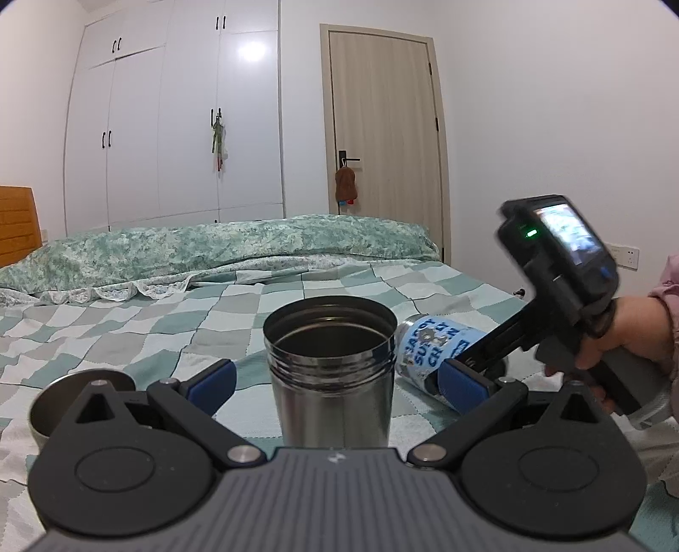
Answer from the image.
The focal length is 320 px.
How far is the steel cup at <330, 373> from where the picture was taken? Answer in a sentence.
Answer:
The picture puts the steel cup at <330, 373> at a depth of 124 mm.
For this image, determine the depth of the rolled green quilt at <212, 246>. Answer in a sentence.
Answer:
The camera sees the rolled green quilt at <212, 246> at a depth of 901 mm.
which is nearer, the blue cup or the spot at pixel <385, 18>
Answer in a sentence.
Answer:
Between the spot at pixel <385, 18> and the blue cup, the nearer to the camera turns out to be the blue cup.
